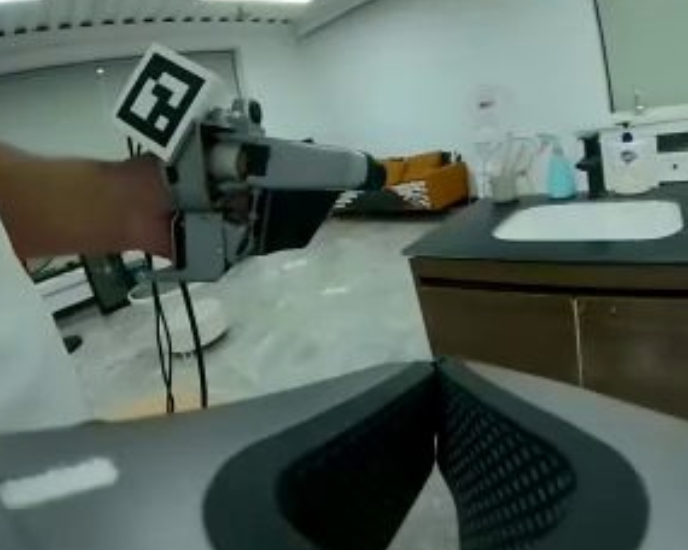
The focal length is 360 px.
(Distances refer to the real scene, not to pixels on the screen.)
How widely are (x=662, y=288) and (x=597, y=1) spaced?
127.12 inches

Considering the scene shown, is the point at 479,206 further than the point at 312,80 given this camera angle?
No

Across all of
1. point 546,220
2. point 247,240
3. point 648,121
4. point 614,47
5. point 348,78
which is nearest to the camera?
point 247,240

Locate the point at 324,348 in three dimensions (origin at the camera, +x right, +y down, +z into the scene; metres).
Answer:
(-0.108, 0.395, 2.038)

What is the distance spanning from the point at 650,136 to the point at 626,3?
1309mm

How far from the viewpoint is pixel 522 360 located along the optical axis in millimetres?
773

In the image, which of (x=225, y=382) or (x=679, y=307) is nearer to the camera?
(x=679, y=307)

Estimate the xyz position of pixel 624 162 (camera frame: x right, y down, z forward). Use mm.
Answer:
(709, -264, 720)

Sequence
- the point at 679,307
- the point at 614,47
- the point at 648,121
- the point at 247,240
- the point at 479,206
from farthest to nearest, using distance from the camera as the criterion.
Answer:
1. the point at 614,47
2. the point at 648,121
3. the point at 479,206
4. the point at 679,307
5. the point at 247,240

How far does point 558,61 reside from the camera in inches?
99.11

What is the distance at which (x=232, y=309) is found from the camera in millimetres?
2842

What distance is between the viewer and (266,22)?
4413mm

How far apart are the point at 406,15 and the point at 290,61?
6.635 feet

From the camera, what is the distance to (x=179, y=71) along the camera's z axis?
8.57 inches

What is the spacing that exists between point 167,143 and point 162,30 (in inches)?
194.02

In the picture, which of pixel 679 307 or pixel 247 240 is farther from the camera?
pixel 679 307

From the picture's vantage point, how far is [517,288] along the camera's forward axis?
698mm

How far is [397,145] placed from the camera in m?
4.276

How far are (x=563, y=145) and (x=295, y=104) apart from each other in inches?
147.06

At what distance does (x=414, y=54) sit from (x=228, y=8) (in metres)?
2.359

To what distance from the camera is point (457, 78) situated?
331.9cm

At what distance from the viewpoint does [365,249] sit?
335.0cm

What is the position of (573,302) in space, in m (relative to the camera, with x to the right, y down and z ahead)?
(0.435, 0.072, 0.624)
